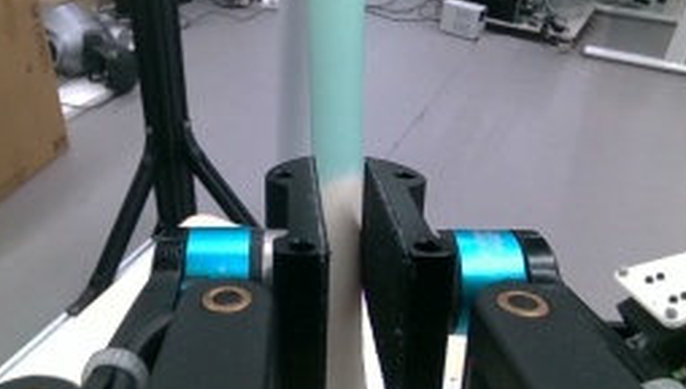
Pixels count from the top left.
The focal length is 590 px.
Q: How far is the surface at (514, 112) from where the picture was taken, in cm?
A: About 226.4cm
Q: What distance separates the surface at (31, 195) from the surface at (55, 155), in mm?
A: About 206mm
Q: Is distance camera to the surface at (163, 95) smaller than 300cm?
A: Yes
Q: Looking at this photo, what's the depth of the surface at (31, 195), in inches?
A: About 65.9in
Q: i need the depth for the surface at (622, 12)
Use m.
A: About 3.263m
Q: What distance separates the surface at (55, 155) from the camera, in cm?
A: About 183.2cm
